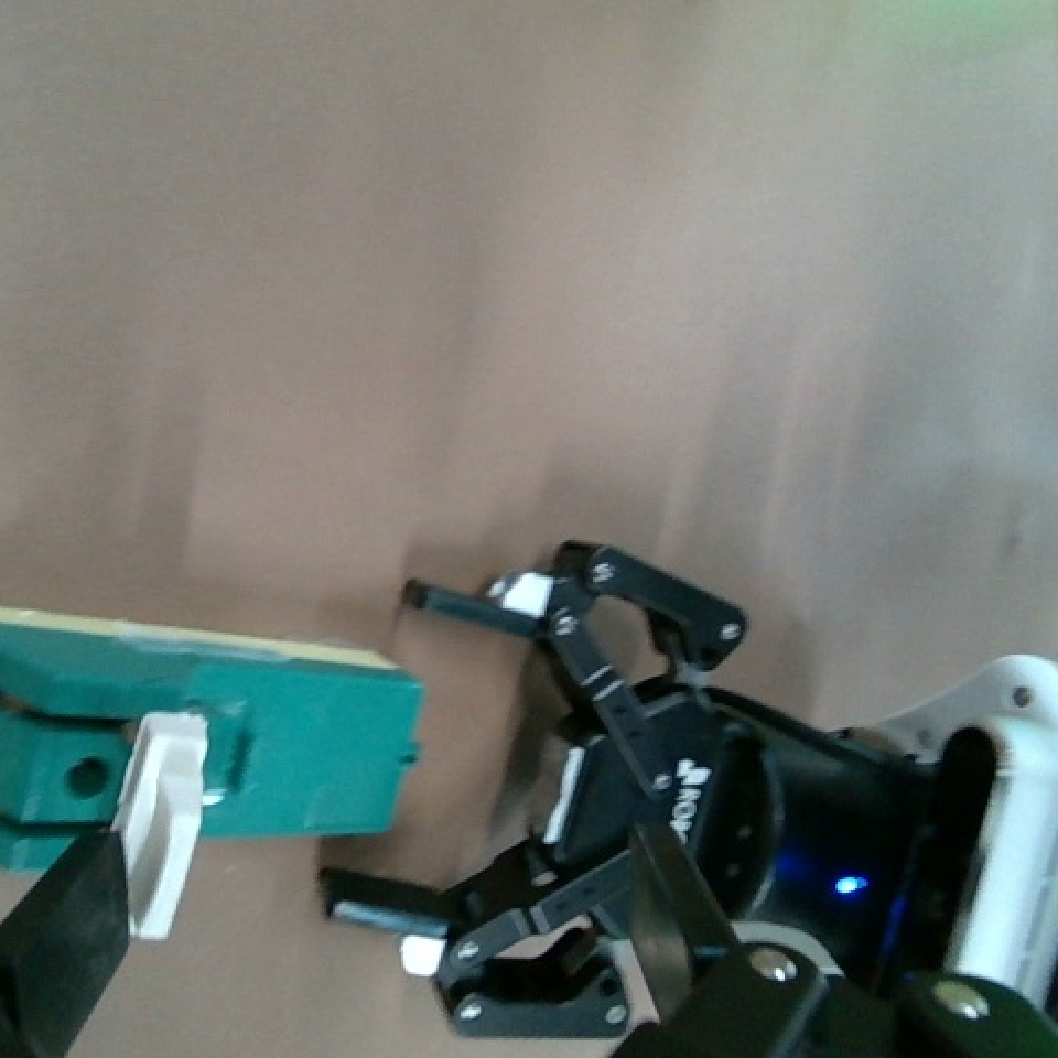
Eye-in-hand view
physical length of the white toggle seen at (159,803)	3.8 cm.
the white toggle seen at (159,803) observed depth	15.2 cm.
